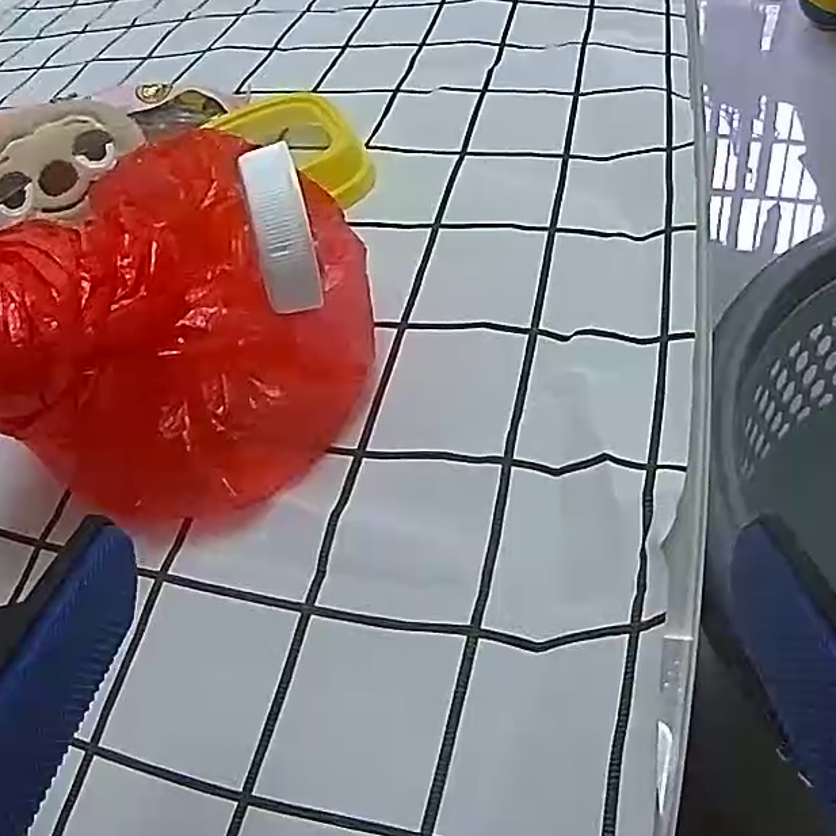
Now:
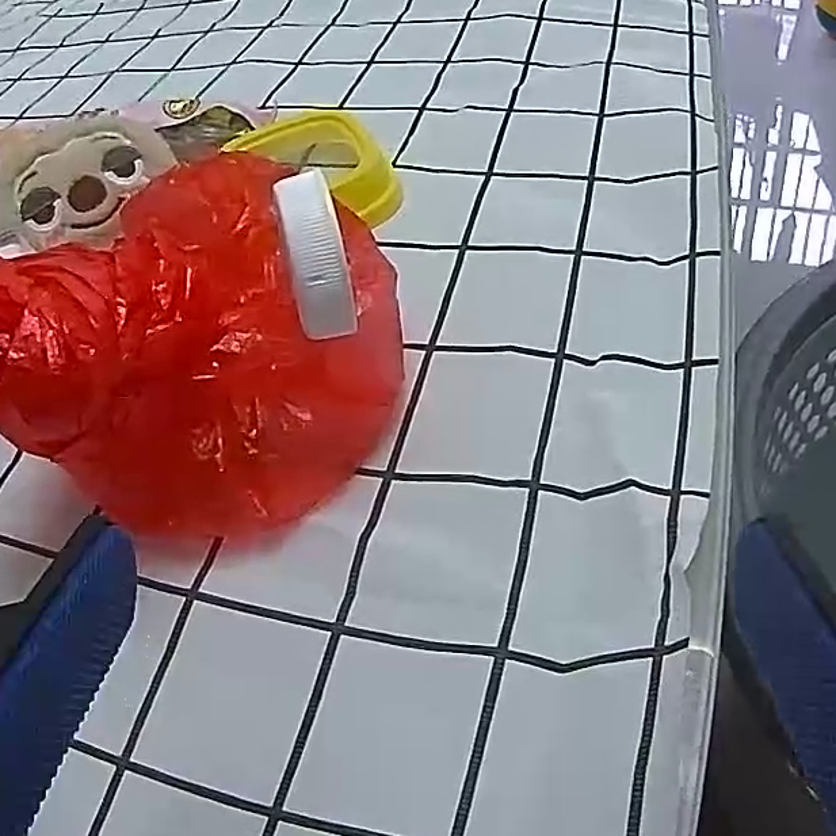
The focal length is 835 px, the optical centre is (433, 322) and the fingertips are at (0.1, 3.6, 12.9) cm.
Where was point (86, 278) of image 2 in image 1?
[50, 253]
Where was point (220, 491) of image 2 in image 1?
[187, 470]
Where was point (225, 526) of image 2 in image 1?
[194, 506]
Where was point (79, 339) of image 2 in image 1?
[41, 312]
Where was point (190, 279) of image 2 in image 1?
[155, 255]
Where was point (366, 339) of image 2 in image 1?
[335, 315]
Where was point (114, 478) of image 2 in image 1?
[81, 458]
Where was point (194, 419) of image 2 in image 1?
[161, 396]
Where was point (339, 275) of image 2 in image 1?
[304, 248]
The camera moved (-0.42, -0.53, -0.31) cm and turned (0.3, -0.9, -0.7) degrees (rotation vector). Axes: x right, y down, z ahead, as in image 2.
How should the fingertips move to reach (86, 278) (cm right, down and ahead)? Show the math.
Same point in image 1: (50, 253)
Lens distortion: too large to triangulate
Estimated depth ≈ 17.4 cm
Right of the camera ≈ -7.7 cm
Down from the camera ≈ -1.0 cm
Offset = (right, down, depth) - fingertips = (-7.7, -1.0, 17.4) - (0.1, 3.6, 12.9) = (-7.8, -4.6, 4.5) cm
Between the fingers? no
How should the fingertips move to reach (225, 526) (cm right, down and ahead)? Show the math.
Same point in image 1: (194, 506)
Lens distortion: too large to triangulate
Estimated depth ≈ 19.5 cm
Right of the camera ≈ -5.1 cm
Down from the camera ≈ 5.0 cm
Offset = (right, down, depth) - fingertips = (-5.1, 5.0, 19.5) - (0.1, 3.6, 12.9) = (-5.2, 1.4, 6.6) cm
Between the fingers? no
